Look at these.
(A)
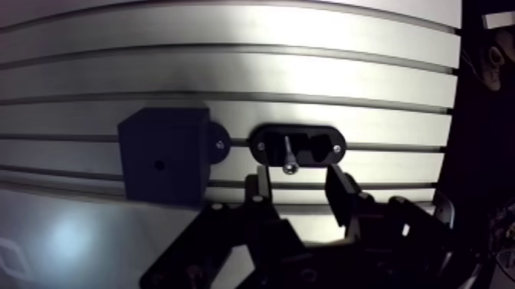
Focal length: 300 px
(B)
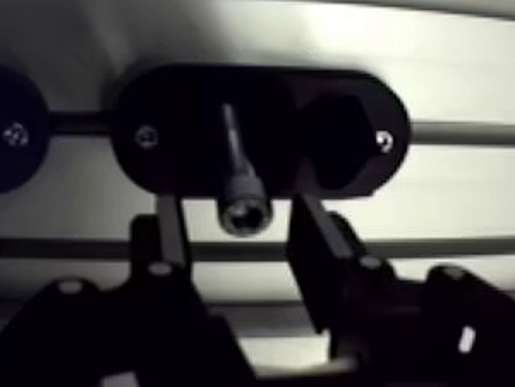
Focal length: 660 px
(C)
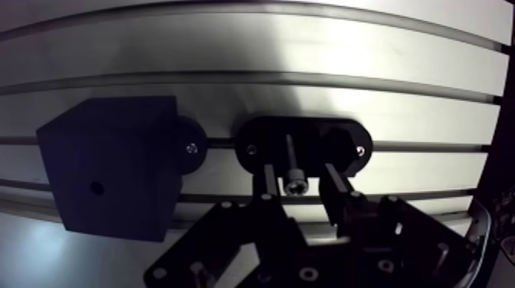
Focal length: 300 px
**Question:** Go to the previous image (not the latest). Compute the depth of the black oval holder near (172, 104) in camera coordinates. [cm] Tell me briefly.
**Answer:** Somewhere near 21.0 centimeters.

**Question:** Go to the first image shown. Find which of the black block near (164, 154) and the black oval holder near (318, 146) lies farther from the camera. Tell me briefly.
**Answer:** The black oval holder.

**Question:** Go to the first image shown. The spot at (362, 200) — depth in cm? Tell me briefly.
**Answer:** The spot at (362, 200) sits about 13.2 centimeters away.

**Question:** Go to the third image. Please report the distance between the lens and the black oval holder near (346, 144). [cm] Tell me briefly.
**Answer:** 19.7 centimeters from the camera.

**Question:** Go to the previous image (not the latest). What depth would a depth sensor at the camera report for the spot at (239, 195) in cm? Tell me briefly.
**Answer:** It's roughly 18.1 centimeters from the lens.

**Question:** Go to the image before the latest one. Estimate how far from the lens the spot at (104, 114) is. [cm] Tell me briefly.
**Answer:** I'd estimate 22.0 centimeters.

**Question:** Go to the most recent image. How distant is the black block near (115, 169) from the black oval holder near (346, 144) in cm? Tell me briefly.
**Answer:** Roughly 15.0 centimeters.

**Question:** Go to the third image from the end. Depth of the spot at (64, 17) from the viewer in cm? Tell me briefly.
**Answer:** Roughly 27.4 centimeters from the viewpoint.

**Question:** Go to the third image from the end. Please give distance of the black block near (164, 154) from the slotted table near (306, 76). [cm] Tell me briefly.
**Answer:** Straight line: 16.0 centimeters.

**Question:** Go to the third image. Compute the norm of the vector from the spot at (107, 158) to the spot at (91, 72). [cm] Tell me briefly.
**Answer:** They're about 8.9 centimeters apart.

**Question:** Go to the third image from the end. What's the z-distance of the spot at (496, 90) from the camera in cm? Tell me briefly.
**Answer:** Its depth is about 114.2 centimeters.

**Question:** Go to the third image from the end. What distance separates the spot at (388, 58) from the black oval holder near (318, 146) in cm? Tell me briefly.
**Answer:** About 13.0 centimeters apart.

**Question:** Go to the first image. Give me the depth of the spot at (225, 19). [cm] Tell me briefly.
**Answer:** Depth: 27.4 centimeters.

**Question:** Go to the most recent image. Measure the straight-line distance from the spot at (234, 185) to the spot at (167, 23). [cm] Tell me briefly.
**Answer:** The distance is about 13.4 centimeters.

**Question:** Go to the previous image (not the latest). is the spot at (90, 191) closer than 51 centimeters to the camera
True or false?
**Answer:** true

